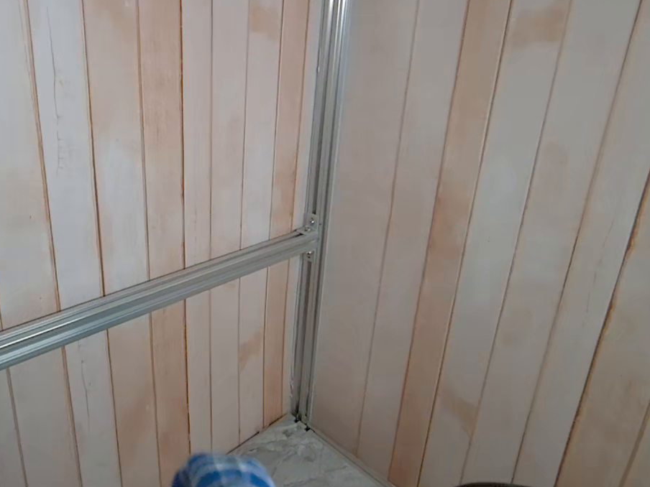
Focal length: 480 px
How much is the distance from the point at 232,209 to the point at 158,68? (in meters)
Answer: 0.252 m
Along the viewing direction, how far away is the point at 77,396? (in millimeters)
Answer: 647 mm
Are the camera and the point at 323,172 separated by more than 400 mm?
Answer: yes
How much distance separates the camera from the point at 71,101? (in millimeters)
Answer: 528 mm
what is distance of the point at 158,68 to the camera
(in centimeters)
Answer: 60.7 cm
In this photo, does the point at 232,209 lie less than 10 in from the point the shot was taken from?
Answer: no
